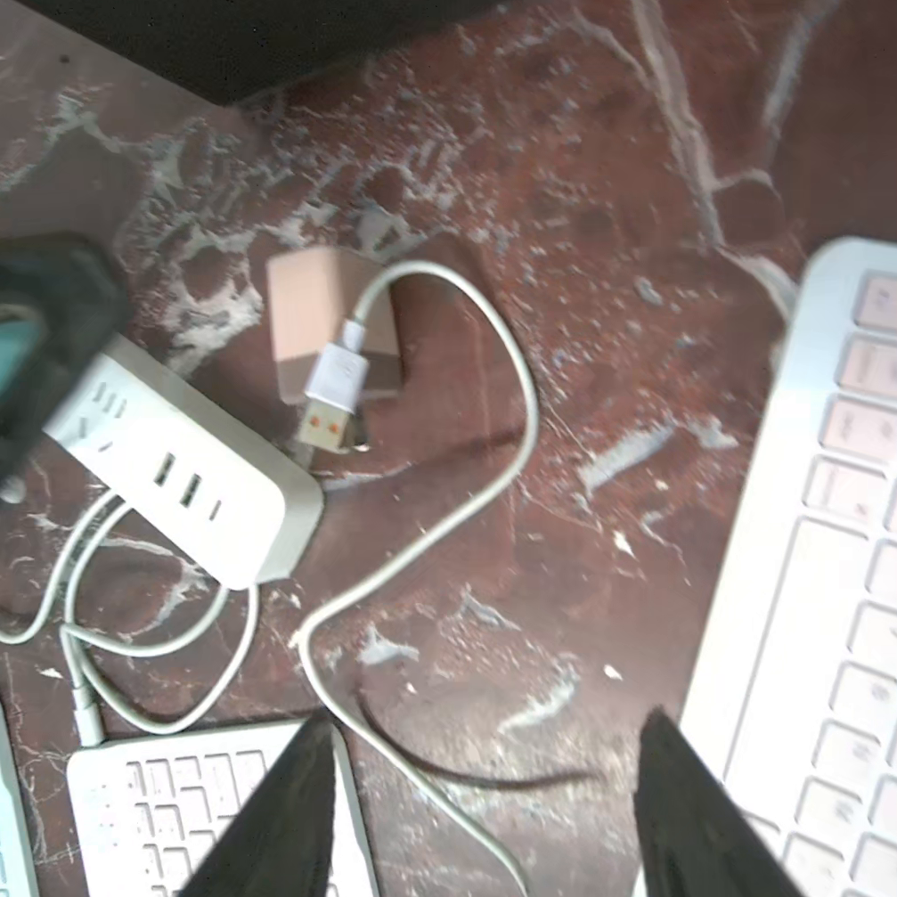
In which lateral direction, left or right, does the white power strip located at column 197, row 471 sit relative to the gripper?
left
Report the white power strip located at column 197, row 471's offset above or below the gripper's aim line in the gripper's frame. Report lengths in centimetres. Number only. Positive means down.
3.2
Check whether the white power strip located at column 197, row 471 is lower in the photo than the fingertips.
no
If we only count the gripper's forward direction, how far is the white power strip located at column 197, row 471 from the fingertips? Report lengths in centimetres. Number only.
12.3
